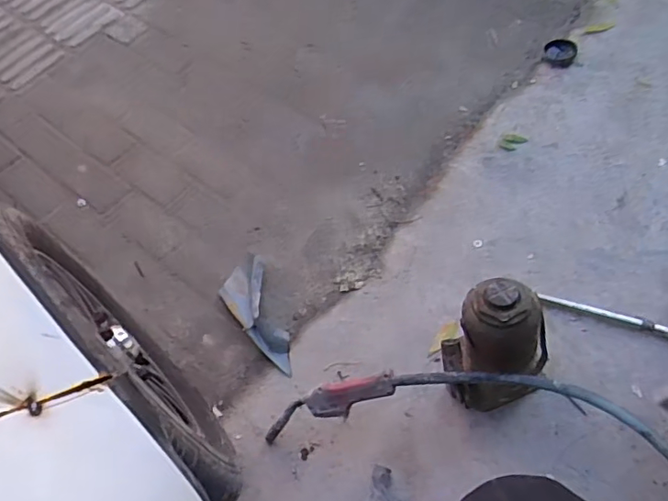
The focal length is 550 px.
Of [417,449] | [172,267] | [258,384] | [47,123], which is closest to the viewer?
[417,449]

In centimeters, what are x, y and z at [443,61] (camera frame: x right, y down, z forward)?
(27.9, -47.9, 140.2)

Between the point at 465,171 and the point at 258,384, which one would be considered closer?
the point at 258,384

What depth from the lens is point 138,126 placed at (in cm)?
133.0

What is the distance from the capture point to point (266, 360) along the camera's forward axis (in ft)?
3.334

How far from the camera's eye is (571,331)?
936 millimetres

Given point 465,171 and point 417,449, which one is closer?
point 417,449

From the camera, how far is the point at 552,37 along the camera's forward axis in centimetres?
139.6

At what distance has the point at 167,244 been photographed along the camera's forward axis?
1164 millimetres

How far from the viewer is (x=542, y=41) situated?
4.555 ft

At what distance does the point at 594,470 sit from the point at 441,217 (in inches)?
21.83

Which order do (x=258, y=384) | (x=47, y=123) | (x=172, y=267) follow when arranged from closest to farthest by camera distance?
(x=258, y=384)
(x=172, y=267)
(x=47, y=123)

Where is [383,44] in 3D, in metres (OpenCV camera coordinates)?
(0.128, -0.539, 1.443)

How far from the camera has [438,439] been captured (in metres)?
0.856

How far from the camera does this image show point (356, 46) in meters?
1.442

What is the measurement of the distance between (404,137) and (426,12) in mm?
451

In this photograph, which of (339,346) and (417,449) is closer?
(417,449)

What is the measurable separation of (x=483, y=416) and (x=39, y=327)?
69.2cm

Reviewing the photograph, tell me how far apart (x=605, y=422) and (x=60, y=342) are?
29.83 inches

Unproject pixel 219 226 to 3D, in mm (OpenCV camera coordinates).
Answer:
(-245, -52, 1172)

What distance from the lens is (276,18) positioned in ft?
4.979

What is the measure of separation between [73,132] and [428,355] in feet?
3.286

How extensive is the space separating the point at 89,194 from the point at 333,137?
57.7 centimetres
